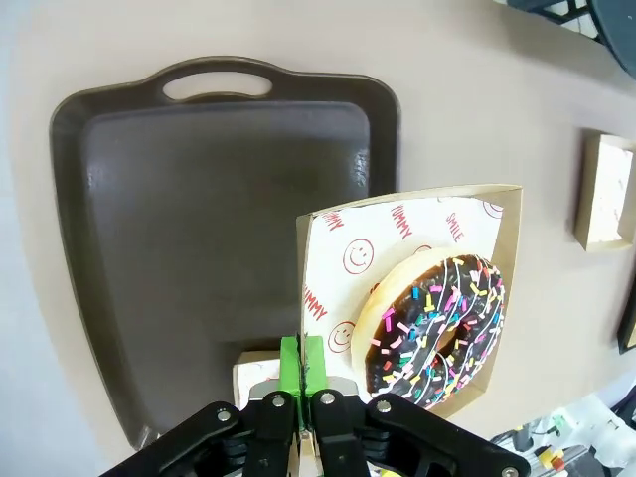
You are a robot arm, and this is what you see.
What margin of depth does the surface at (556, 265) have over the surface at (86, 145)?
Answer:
Approximately 13.3 cm.
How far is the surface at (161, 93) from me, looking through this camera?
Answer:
Approximately 25.1 cm.
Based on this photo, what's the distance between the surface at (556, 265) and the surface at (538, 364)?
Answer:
Approximately 16.2 cm.
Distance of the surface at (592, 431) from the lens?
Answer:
Approximately 60.3 cm.
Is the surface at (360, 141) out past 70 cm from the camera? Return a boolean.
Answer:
False
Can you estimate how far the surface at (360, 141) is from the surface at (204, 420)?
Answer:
Approximately 26.0 cm.
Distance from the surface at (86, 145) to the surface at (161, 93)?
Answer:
Approximately 8.1 cm.
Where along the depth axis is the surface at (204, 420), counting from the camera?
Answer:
Approximately 9.4 cm.
